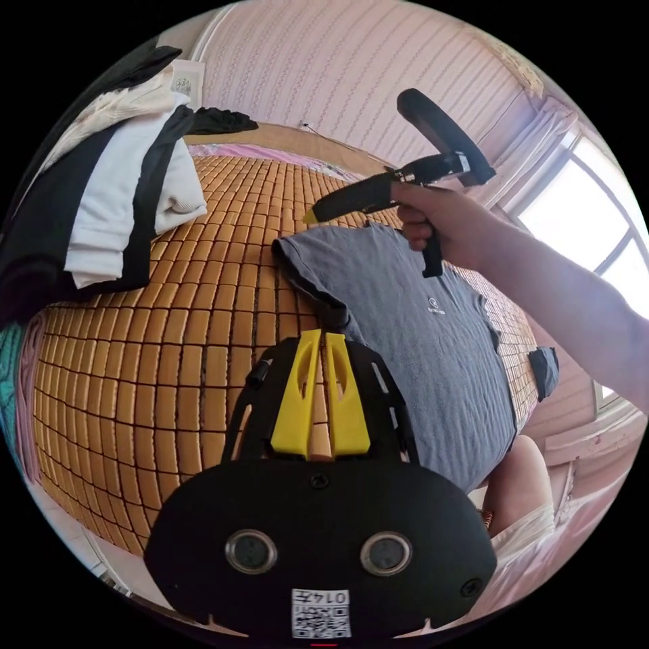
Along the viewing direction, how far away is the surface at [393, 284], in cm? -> 36.3 cm
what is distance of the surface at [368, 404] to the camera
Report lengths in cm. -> 7.5 cm
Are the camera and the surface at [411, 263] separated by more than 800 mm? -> no
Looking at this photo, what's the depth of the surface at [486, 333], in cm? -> 45.1 cm
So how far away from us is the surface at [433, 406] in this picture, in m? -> 0.262 m
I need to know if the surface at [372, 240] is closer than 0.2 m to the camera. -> no
